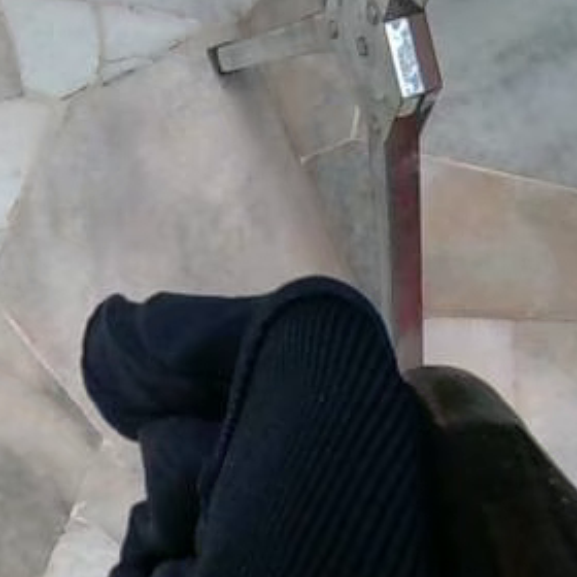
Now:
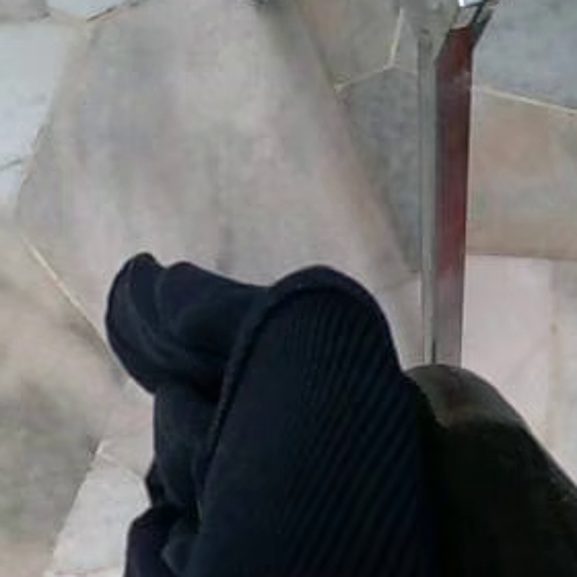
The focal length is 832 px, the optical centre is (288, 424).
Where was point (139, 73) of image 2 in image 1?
[111, 148]
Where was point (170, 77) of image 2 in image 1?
[140, 151]
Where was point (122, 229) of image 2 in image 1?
[95, 297]
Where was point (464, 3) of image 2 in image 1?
[407, 94]
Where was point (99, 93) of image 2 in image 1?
[73, 167]
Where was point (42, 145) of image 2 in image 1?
[17, 217]
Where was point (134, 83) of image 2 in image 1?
[107, 157]
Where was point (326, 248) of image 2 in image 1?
hidden
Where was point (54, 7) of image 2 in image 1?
[29, 86]
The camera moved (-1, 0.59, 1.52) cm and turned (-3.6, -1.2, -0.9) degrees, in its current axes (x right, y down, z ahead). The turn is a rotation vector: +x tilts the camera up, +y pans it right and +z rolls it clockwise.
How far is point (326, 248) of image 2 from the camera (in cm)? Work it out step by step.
Match in image 1: hidden, so can't triangulate
Estimated depth ≈ 67.9 cm
